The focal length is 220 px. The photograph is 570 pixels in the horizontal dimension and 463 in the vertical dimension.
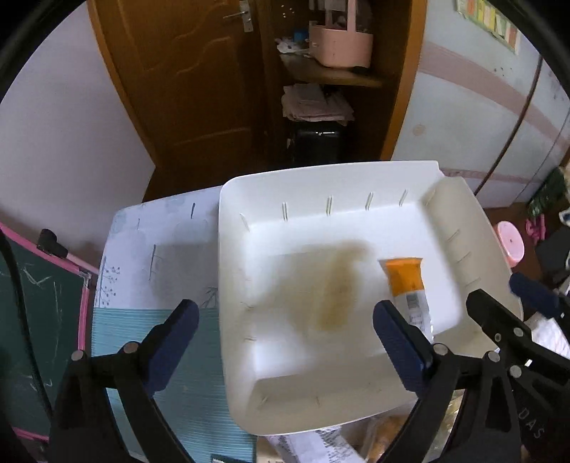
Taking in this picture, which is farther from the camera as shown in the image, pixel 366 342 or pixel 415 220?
pixel 415 220

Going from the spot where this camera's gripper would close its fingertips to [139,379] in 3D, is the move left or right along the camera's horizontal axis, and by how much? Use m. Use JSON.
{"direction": "left", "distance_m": 0.046}

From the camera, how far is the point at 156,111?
97.4 centimetres

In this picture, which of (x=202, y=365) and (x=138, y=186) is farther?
(x=138, y=186)

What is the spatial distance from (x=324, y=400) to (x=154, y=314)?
23.2 cm

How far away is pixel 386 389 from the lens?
159mm

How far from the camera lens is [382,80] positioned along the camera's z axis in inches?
19.74

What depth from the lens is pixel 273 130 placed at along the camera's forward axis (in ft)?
3.843

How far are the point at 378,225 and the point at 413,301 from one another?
0.391 feet

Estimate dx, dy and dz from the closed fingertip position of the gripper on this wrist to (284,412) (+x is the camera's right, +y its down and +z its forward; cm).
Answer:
(0.1, 11.6, 2.0)

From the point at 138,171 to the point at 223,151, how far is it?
0.578m

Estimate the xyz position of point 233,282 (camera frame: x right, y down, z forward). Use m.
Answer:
(-0.047, 0.039, 0.199)

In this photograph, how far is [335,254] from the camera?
0.892 feet

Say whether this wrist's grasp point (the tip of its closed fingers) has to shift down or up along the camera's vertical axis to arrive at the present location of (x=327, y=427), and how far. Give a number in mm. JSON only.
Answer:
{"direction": "down", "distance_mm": 94}

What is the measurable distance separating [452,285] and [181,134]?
1.473m

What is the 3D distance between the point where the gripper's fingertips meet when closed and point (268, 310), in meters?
0.121

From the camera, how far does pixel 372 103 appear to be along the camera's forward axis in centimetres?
62.1

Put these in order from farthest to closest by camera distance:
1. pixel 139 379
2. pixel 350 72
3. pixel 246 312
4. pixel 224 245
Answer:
1. pixel 350 72
2. pixel 246 312
3. pixel 224 245
4. pixel 139 379

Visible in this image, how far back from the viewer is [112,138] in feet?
2.680

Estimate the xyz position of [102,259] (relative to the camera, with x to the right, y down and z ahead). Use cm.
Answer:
(-31.9, 3.2, 29.0)

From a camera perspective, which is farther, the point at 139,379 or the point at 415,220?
the point at 415,220

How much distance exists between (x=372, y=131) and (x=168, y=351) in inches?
33.30

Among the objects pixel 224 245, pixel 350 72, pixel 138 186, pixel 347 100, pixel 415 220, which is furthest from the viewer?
pixel 138 186

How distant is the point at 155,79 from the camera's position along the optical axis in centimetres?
79.4

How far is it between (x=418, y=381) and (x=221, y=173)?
1.369m

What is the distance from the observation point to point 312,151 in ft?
3.061

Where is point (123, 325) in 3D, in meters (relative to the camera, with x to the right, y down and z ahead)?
(-0.229, 0.121, 0.235)
